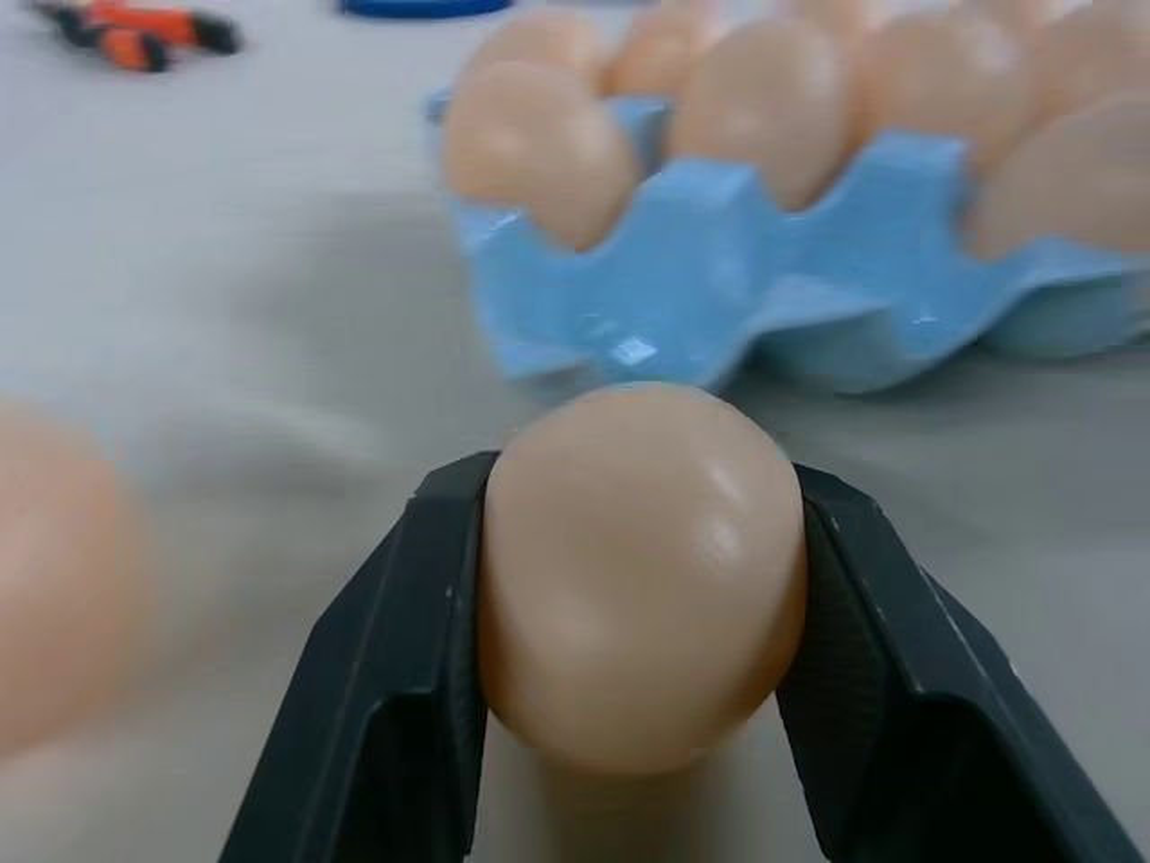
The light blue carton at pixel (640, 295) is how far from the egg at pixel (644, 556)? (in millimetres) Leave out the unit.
74
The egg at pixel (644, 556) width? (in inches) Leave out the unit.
1.4
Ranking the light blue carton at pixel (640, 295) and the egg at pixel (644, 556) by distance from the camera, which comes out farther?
light blue carton
